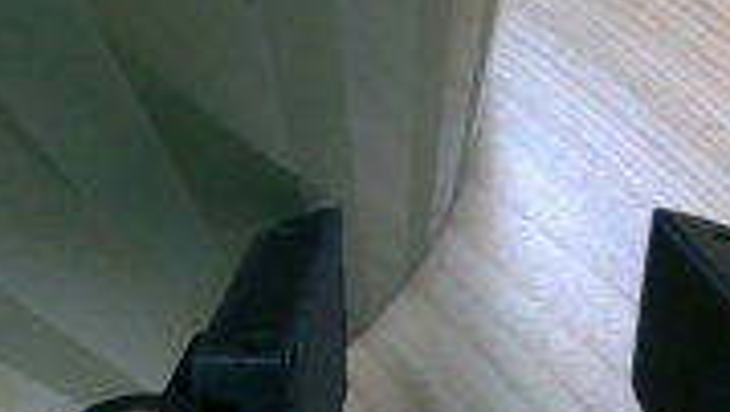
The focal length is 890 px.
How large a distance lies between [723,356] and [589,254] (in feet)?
0.264

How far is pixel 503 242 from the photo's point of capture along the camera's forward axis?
0.164m

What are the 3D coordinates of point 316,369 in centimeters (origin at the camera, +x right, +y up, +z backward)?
(-0.5, -1.6, -8.4)

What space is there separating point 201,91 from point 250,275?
0.067 feet

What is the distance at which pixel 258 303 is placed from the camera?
0.081 metres

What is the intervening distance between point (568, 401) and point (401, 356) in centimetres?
3.0

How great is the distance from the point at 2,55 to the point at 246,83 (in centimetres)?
2.7

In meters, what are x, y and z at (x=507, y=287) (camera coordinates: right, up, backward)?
(0.026, -0.015, -0.160)

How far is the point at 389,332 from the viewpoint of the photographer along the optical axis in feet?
0.519

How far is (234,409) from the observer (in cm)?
7.3

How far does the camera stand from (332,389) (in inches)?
3.67

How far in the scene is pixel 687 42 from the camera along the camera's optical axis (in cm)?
18.1

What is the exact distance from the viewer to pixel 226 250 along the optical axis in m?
0.099

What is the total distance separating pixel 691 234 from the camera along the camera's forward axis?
9.4 cm

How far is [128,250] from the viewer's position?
10.7 centimetres

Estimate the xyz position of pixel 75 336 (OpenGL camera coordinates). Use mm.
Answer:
(-36, -17, -113)

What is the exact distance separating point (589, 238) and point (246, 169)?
85mm
